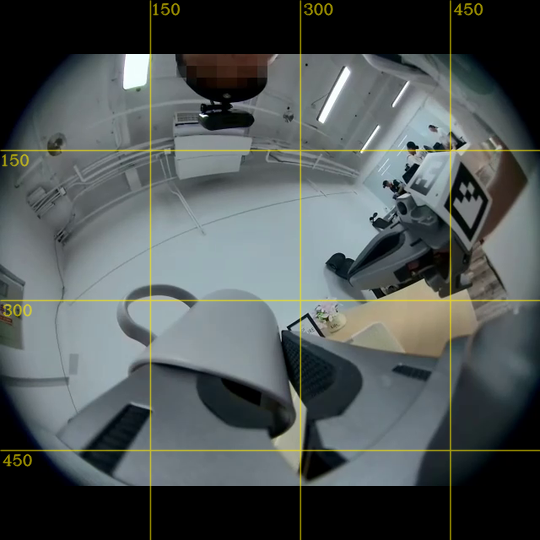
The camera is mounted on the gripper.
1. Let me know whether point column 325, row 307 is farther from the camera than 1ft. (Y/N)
Y.
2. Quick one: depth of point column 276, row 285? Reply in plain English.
It's about 3.6ft away.
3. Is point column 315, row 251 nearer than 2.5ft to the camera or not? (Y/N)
N.
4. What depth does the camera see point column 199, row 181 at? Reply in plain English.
Roughly 4.8ft.
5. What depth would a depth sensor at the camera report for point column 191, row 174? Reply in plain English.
The camera is 3.8ft from point column 191, row 174.
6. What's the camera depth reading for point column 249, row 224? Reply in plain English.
It's roughly 4.3ft from the lens.
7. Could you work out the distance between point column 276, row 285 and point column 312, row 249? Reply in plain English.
Roughly 2.2ft.
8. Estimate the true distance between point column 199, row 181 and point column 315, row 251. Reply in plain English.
About 6.0ft, straight-line.
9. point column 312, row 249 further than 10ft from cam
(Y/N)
N.
